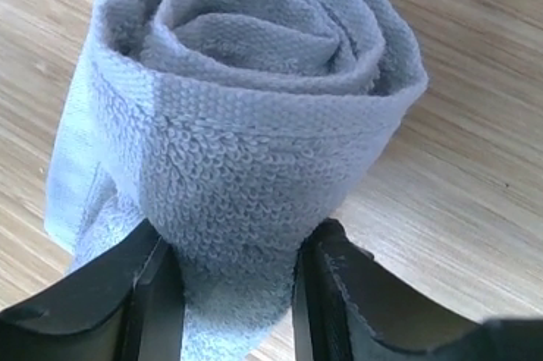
Question: What lateral offset separates the grey towel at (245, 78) from the gripper's fingertips, in centimetres?
Answer: 0.2 cm right

